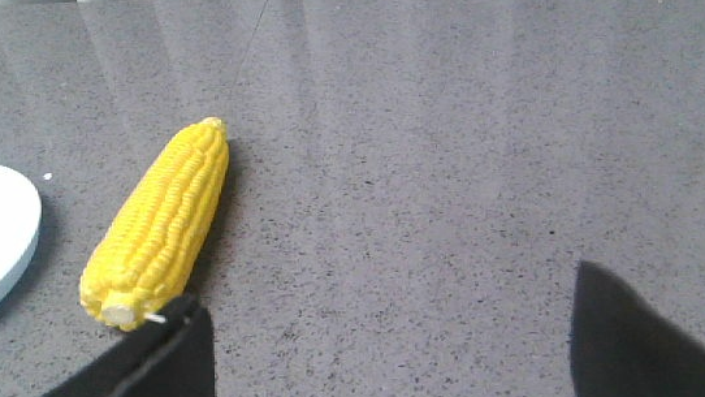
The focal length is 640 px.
the corn @ column 137, row 270 horizontal side vs hand = left
lateral gap to the plate @ column 4, row 195 (metres; count right as positive) = -0.251
fingertip plane to the corn @ column 137, row 270 (metres) = 0.180
fingertips to the plate @ column 4, row 195 along approach axis (metres) = 0.285
